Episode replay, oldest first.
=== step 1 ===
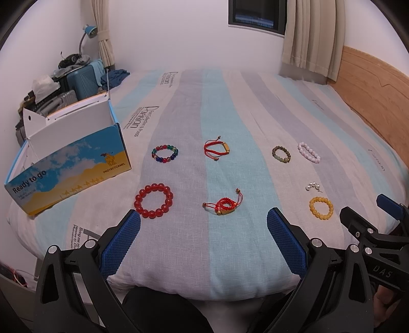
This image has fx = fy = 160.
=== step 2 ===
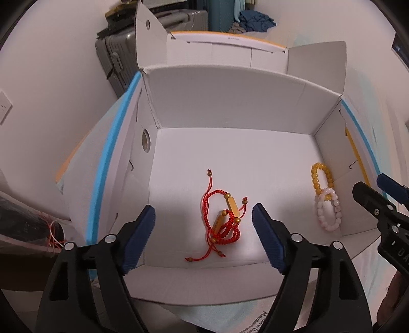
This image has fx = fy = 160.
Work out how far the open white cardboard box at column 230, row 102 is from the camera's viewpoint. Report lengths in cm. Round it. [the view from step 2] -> approx. 23 cm
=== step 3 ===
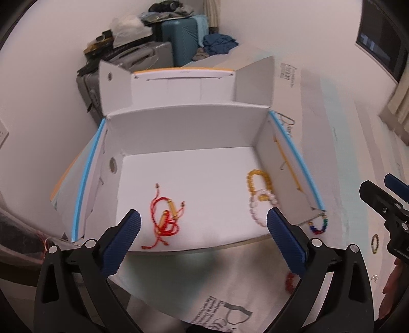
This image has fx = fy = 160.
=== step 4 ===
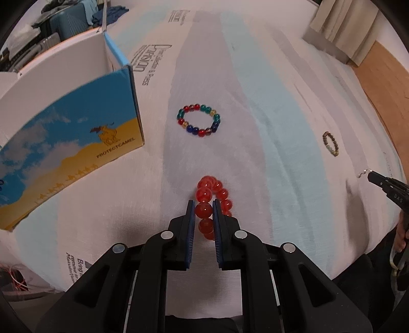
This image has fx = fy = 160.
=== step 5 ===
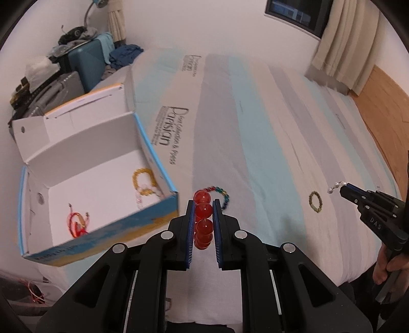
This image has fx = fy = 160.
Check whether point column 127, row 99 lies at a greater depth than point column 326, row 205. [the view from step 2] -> no
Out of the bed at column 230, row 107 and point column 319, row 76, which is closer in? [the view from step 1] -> the bed at column 230, row 107
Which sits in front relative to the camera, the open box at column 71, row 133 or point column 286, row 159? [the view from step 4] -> the open box at column 71, row 133
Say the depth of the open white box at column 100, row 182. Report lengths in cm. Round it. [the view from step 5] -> approx. 34 cm
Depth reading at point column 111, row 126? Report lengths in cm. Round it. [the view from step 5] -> approx. 32 cm
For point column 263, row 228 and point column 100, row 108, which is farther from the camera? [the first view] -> point column 100, row 108
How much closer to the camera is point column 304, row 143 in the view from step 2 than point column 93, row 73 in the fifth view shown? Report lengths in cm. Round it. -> 36 cm
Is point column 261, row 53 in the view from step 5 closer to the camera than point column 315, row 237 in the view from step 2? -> no
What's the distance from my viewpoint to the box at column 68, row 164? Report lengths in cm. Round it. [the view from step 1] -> approx. 23 cm
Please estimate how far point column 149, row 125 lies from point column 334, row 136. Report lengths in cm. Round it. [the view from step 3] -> approx. 66 cm
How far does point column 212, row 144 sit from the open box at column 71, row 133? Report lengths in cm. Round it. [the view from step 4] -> approx. 18 cm
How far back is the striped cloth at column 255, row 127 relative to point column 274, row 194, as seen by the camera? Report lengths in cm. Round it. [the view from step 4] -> approx. 4 cm
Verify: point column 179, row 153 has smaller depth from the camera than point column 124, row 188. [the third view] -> no
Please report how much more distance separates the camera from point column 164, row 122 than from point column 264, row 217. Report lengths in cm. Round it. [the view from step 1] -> approx. 24 cm
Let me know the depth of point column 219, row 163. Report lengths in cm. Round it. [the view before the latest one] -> approx. 21 cm
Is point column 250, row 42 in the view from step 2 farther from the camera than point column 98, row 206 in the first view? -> yes
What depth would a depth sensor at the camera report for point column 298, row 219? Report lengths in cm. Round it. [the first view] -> approx. 26 cm
